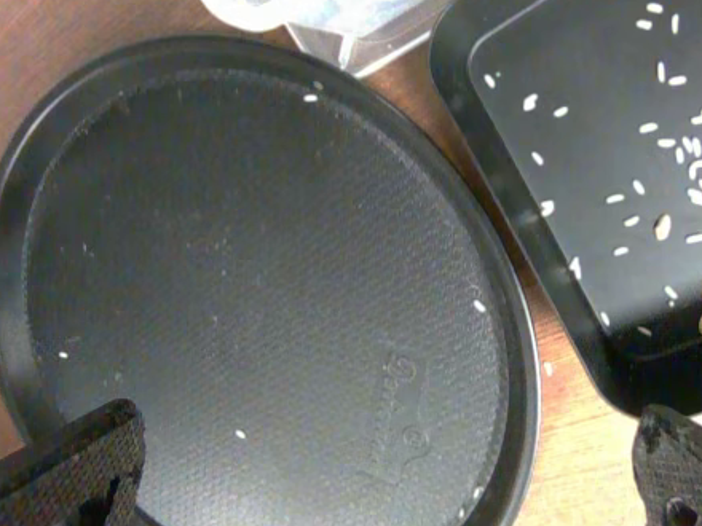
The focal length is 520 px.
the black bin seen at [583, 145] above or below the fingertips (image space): Above.
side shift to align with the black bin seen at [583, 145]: 0.086 meters right.
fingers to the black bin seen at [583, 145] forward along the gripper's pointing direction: 0.155 meters.
